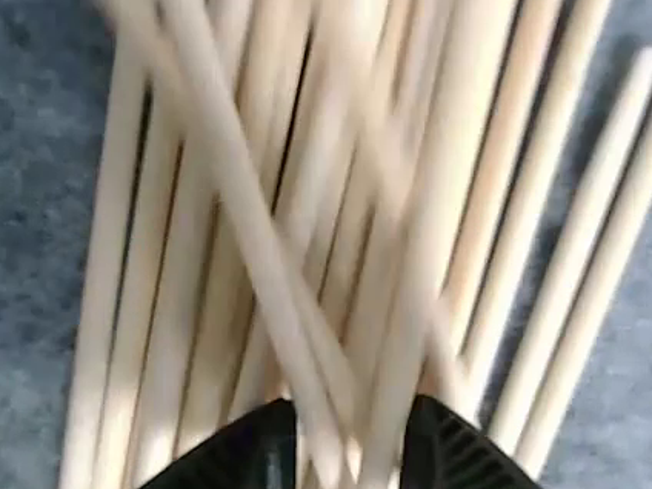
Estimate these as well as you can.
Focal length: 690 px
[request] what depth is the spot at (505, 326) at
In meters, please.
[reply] 0.131m
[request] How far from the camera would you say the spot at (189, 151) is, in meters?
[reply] 0.121m
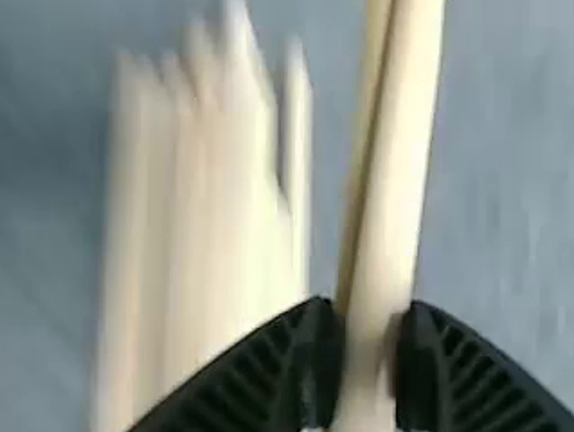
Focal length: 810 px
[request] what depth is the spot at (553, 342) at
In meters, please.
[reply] 0.239m
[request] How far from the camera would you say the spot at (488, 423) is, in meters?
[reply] 0.099m
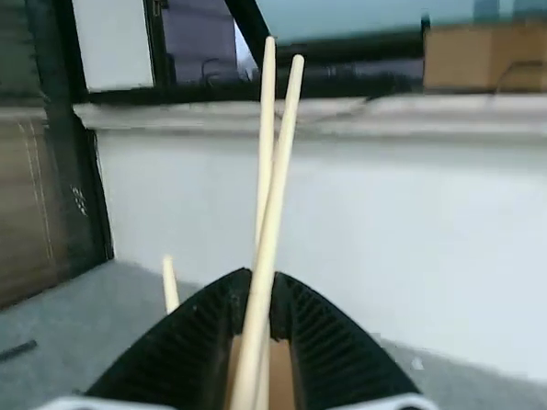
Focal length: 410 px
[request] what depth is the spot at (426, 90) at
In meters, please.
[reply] 0.372m
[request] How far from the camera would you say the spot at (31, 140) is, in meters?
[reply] 0.611m
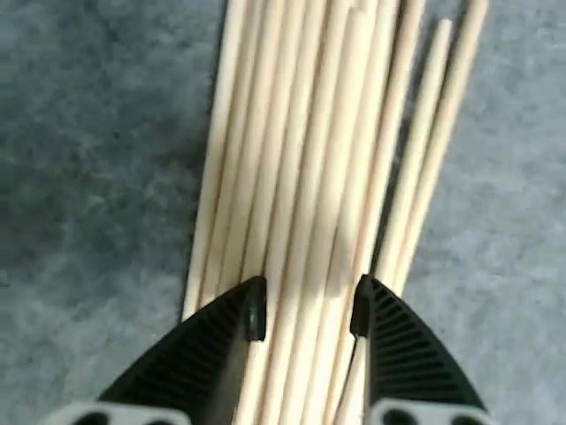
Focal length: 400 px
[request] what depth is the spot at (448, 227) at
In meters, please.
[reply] 0.141m
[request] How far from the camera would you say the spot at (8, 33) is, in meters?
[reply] 0.122m
